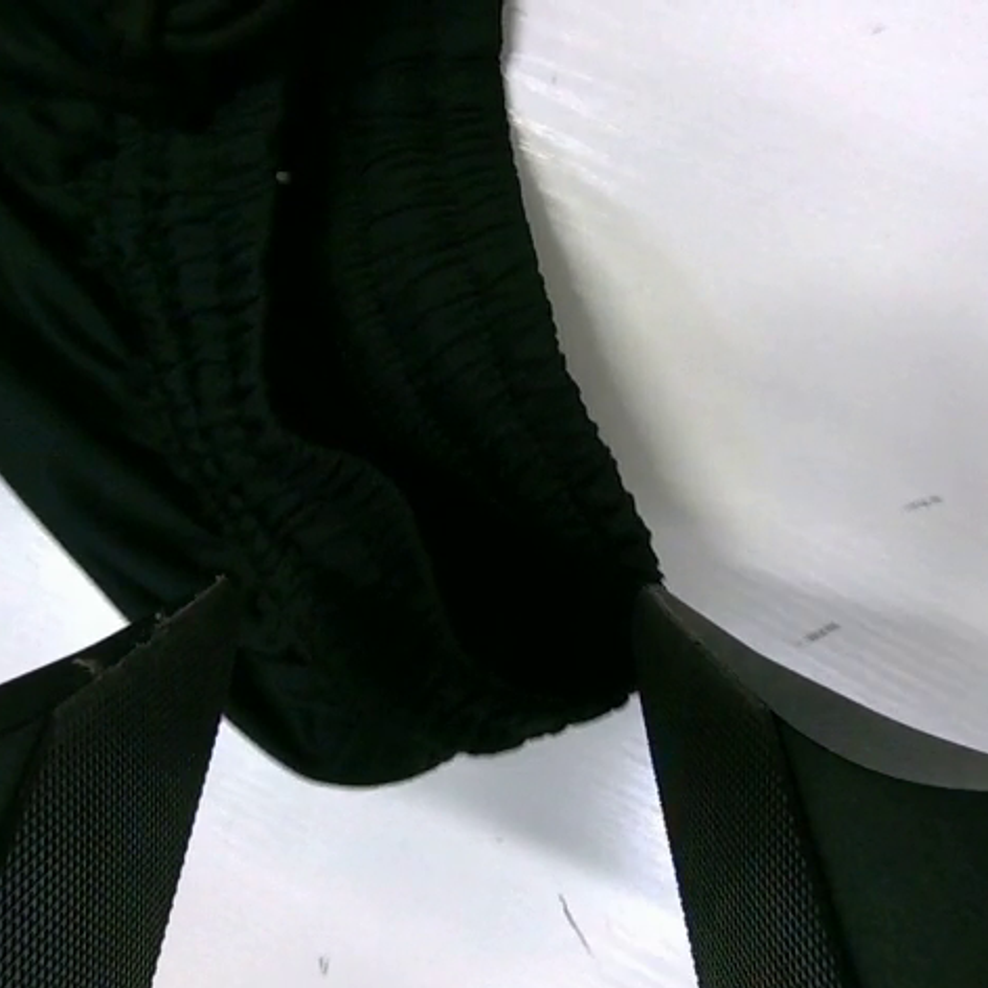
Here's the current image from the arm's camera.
TCP lateral offset to the fabric @ (187,266): 5.7 cm left.
axial distance tip to the fabric @ (187,266): 7.6 cm.
